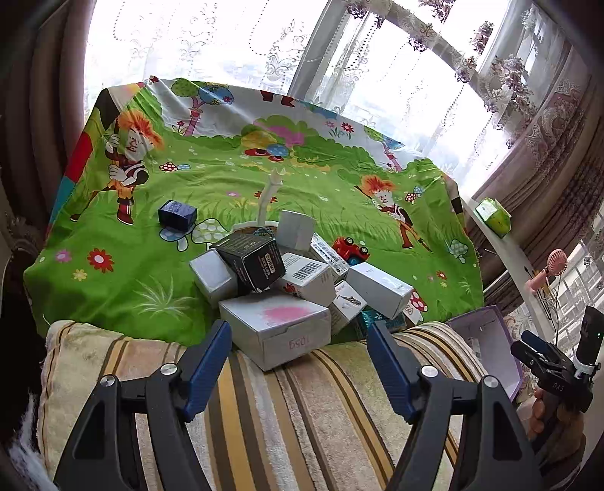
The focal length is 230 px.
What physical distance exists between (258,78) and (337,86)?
242mm

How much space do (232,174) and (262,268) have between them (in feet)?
0.94

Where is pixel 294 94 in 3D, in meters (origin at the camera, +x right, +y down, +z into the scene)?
(-0.010, -0.503, 0.573)

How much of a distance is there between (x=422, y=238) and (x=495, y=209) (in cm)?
38.7

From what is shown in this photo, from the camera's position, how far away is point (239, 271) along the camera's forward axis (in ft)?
0.70

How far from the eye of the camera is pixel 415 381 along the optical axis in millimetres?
69

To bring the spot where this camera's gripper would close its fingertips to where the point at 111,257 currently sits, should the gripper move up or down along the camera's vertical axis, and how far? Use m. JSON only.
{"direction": "up", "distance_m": 0.039}

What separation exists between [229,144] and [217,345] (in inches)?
19.84

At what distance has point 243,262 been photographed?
0.646ft

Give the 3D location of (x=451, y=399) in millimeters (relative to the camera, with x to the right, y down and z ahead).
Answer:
(51, 46, 54)

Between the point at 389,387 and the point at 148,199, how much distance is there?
1.211 ft

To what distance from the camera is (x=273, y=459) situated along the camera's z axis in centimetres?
9.7

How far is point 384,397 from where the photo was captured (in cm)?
15.3

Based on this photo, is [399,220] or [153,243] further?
[399,220]

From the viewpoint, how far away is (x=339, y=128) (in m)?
0.62

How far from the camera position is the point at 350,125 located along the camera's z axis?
0.64 metres

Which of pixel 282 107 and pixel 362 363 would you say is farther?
pixel 282 107

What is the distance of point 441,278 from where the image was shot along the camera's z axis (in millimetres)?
435

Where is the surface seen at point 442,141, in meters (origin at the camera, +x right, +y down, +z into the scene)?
(0.573, -0.476, 0.702)

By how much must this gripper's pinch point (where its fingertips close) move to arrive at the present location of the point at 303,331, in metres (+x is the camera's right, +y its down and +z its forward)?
(0.004, 0.018, 0.041)

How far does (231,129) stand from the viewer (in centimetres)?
48.2

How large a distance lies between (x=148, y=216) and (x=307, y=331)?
0.879 feet

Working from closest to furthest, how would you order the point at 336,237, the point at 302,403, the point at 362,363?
the point at 302,403 < the point at 362,363 < the point at 336,237

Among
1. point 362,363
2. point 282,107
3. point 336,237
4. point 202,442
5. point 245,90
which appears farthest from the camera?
point 282,107

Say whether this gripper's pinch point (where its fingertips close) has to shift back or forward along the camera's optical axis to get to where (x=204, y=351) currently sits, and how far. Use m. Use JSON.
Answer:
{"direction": "back", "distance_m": 0.046}

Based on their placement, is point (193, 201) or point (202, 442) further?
point (193, 201)

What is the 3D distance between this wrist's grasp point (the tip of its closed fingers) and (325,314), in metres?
0.06
